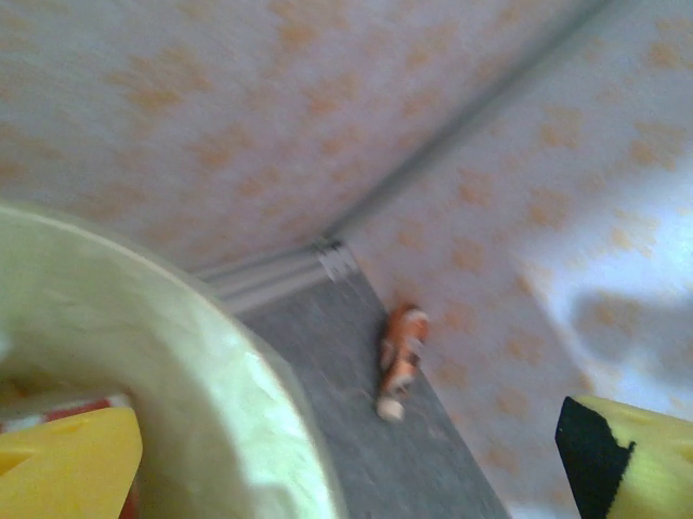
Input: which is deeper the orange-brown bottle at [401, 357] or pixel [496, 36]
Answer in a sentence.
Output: Of the two, the orange-brown bottle at [401, 357] and pixel [496, 36], the farther is the orange-brown bottle at [401, 357].
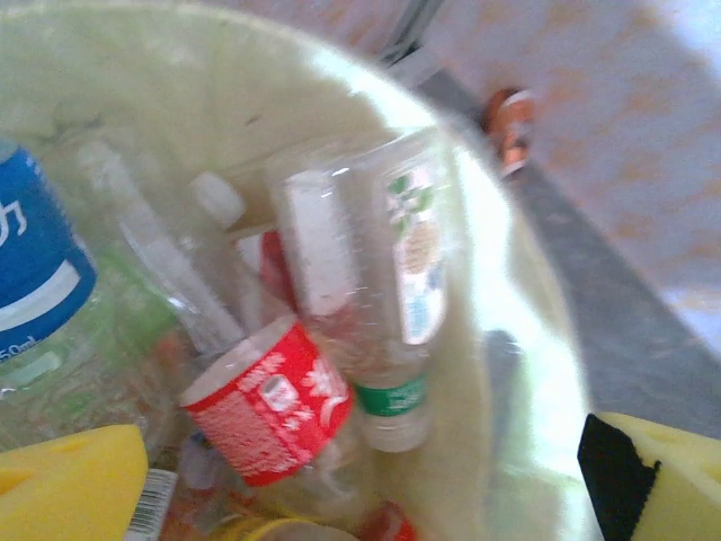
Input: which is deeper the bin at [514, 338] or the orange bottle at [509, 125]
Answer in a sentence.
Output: Of the two, the bin at [514, 338] and the orange bottle at [509, 125], the farther is the orange bottle.
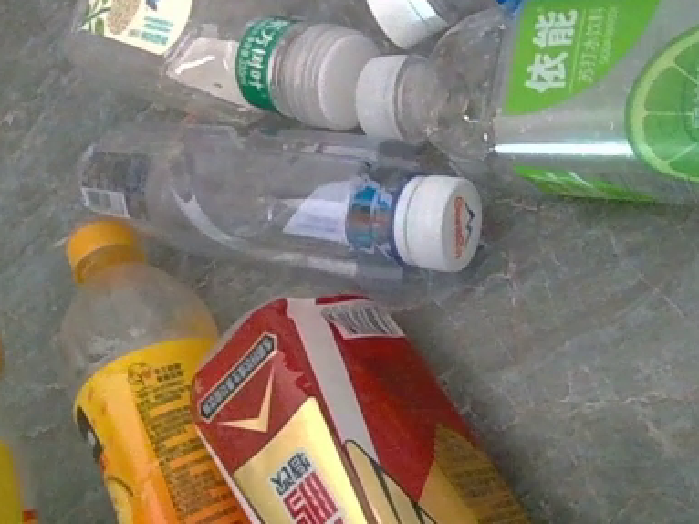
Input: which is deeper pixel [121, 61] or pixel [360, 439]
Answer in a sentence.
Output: Of the two, pixel [121, 61] and pixel [360, 439], the farther is pixel [121, 61].
